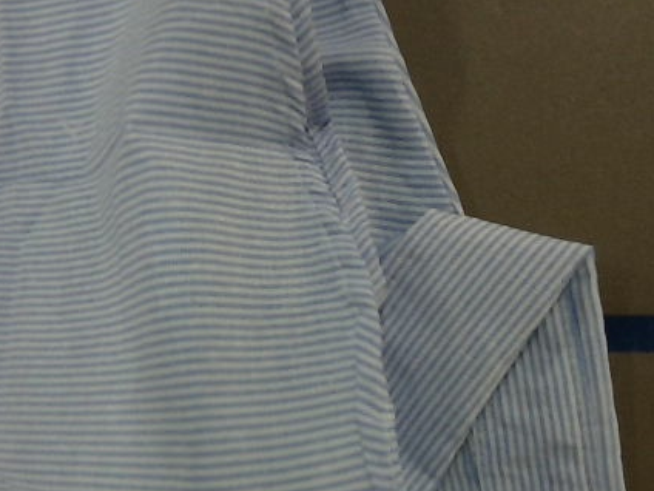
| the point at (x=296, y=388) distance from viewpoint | 7.2 in |
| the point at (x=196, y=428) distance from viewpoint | 7.3 in |
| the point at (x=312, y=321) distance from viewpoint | 7.3 in |
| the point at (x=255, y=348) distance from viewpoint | 7.4 in |
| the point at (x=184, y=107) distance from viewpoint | 7.7 in |
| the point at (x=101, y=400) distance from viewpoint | 8.1 in |
